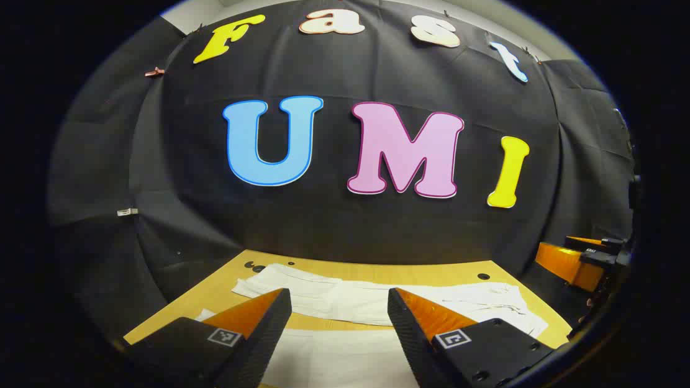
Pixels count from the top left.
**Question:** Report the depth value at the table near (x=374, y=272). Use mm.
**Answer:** 667 millimeters

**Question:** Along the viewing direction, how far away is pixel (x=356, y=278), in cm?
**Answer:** 62.5 centimeters

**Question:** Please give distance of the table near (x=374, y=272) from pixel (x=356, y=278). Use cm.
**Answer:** 7.8 centimeters

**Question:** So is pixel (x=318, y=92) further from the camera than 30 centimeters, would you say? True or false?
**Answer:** True

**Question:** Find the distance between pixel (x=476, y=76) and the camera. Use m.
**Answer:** 0.445 meters

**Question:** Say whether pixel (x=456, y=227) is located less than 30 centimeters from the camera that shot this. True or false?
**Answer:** False

